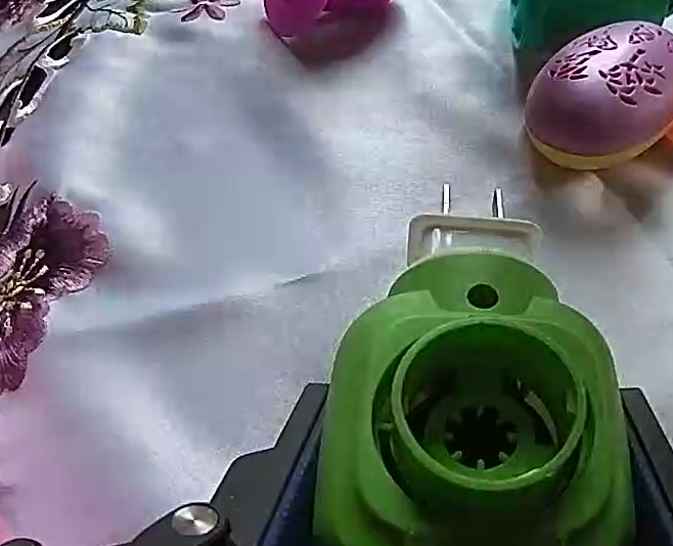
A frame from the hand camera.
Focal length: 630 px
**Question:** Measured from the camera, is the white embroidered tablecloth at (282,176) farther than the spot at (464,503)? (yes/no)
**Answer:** yes

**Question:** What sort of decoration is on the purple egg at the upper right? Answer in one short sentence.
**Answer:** It has a cut-out pattern of small petal or leaf shapes.

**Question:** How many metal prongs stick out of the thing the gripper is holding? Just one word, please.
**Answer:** Two

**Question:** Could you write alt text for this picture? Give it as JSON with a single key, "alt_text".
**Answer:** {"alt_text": "A dark gripper holds a green plastic plug-in device above a white cloth decorated with purple flowers, with colorful egg-shaped ornaments nearby."}

